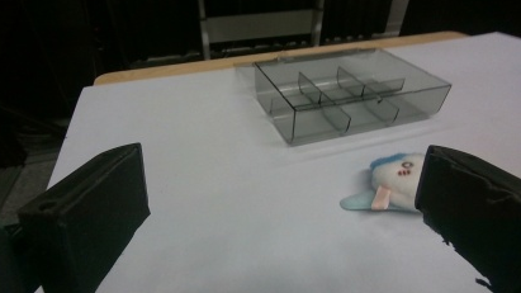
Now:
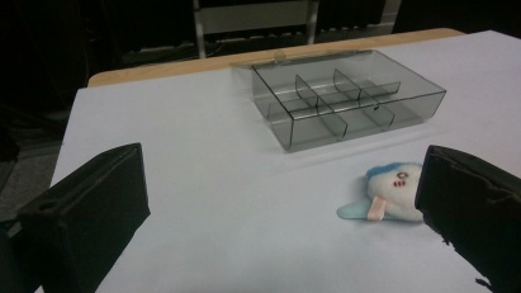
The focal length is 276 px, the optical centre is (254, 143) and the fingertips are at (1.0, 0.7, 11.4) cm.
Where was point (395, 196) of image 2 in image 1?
[400, 185]
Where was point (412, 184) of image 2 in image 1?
[417, 173]
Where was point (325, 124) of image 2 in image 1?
[327, 119]
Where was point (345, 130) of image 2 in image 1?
[348, 124]
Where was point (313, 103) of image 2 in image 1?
[316, 99]
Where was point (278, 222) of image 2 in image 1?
[279, 214]
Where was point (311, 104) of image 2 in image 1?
[314, 100]
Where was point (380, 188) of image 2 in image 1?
[385, 177]
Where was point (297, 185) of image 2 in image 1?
[299, 178]
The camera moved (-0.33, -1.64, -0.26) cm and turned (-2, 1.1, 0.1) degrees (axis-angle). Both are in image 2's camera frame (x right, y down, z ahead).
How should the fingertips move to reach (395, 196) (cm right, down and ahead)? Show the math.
Same point in image 1: (400, 185)
Lens distortion: small
Corrected for the turn = (400, 185) rotated by (2, -1.1, -0.1) degrees = (393, 175)
Shift in y = 175 − 196 = -21 px
Pixels from centre = 175 − 143 = 32 px
Depth = (focal length × move down − pixels from centre × move ahead) ÷ shift = (276 × (-1.64) − 32 × (-0.26)) ÷ (-21) = (-452.64 − (-8.32)) ÷ (-21) = -444.32 ÷ (-21) = 21.2 cm
Right of the camera = (x − centre x) × depth ÷ focal length = (395 − 254) × 21.2 ÷ 276 = 10.8 cm
Down from the camera = (y − centre y) × depth ÷ focal length = (196 − 143) × 21.2 ÷ 276 = 4.1 cm
From the fingertips = (right, down, depth) − fingertips = (10.8, 4.1, 21.2) − (1.0, 0.7, 11.4) = (9.8, 3.4, 9.8) cm
Between the fingers? no
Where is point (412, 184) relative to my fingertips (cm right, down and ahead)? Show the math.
Same point in image 1: (417, 173)
Lens distortion: small
Corrected for the turn = (417, 173) rotated by (2, -1.1, -0.1) degrees = (409, 163)
Shift in y = 163 − 184 = -21 px
Pixels from centre = 163 − 143 = 20 px
Depth = (focal length × move down − pixels from centre × move ahead) ÷ shift = (276 × (-1.64) − 20 × (-0.26)) ÷ (-21) = (-452.64 − (-5.2)) ÷ (-21) = -447.44 ÷ (-21) = 21.3 cm
Right of the camera = (x − centre x) × depth ÷ focal length = (412 − 254) × 21.3 ÷ 276 = 12.2 cm
Down from the camera = (y − centre y) × depth ÷ focal length = (184 − 143) × 21.3 ÷ 276 = 3.2 cm
From the fingertips = (right, down, depth) − fingertips = (12.2, 3.2, 21.3) − (1.0, 0.7, 11.4) = (11.2, 2.5, 9.9) cm
Between the fingers? no
